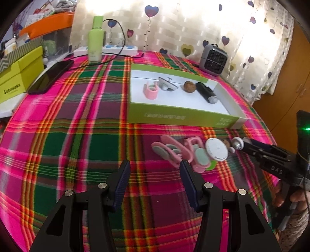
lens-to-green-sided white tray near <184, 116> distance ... 167 mm.
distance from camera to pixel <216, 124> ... 196 mm.
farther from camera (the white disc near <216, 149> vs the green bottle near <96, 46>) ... The green bottle.
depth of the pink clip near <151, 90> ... 198 mm.
